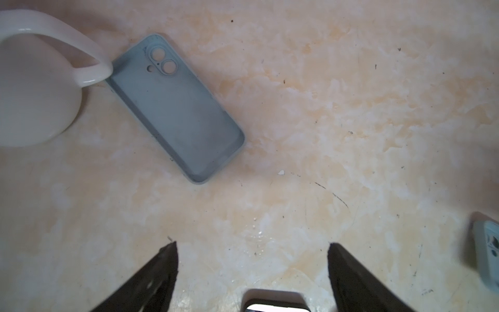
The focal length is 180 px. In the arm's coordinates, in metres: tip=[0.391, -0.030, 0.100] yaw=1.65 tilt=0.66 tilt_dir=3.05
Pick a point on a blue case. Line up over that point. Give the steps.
Blue case: pixel (156, 85)
Where the gripper would land: (240, 223)
Error right in the picture ≈ -0.091 m
Error up in the picture ≈ 0.137 m
Picture right, in the arm's axes = (cos(yaw), sin(yaw)) = (cos(1.65), sin(1.65)) = (-0.079, 0.997)
Picture up, in the arm's axes = (-sin(yaw), cos(yaw)) = (-0.997, -0.079)
Move = error right * picture right + error up * picture up = -0.091 * (-0.079, 0.997) + 0.137 * (-0.997, -0.079) = (-0.129, -0.102) m
New position = tip + move = (0.391, -0.030) + (-0.129, -0.102) = (0.262, -0.132) m
Distance to move = sqrt((-0.129)^2 + (-0.102)^2) = 0.164 m
Lined up before moving (within 0.02 m)? 0.164 >= 0.02, so no
